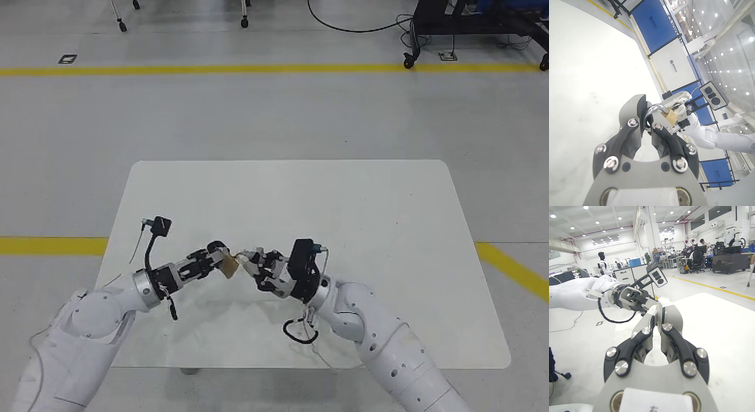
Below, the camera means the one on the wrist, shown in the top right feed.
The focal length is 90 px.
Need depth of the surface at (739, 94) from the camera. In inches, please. around 200.5in
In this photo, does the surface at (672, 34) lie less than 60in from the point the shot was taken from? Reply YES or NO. NO
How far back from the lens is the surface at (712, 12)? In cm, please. around 419.7cm
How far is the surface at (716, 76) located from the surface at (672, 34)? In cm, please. around 514.0cm
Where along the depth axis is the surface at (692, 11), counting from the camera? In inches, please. around 198.0in
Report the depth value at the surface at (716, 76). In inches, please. around 245.5in
